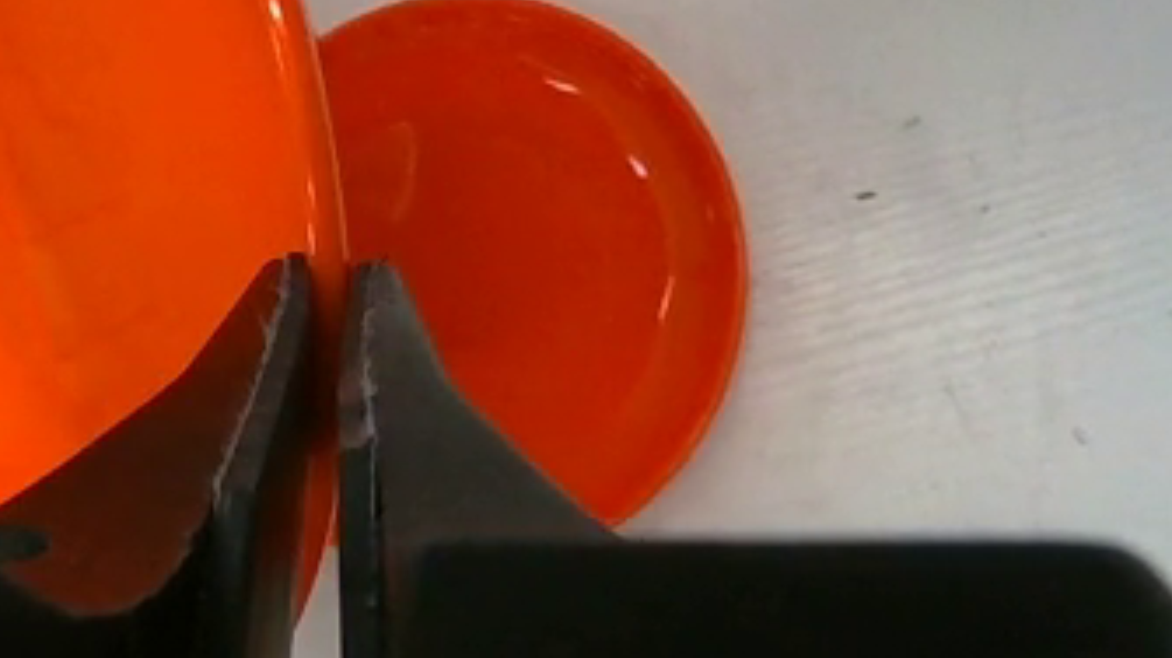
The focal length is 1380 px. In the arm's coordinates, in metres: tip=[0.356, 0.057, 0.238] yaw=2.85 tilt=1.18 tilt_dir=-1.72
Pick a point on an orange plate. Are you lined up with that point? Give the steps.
Orange plate: at (540, 180)
Going straight down, the gripper lands at: (636, 427)
Error right in the image ~ -0.024 m
Error up in the image ~ 0.065 m
Image right, in the arm's axes = (cos(yaw), sin(yaw)) = (cos(2.85), sin(2.85)) = (-0.958, 0.287)
Image up, in the arm's axes = (-sin(yaw), cos(yaw)) = (-0.287, -0.958)
Move = error right * image right + error up * image up = -0.024 * (-0.958, 0.287) + 0.065 * (-0.287, -0.958) = (0.004, -0.069) m
New position = tip + move = (0.356, 0.057) + (0.004, -0.069) = (0.360, -0.012) m
Length of the move = sqrt(0.004**2 + (-0.069)**2) = 0.069 m
Lined up (within 0.02 m)? 0.069 >= 0.02, so no
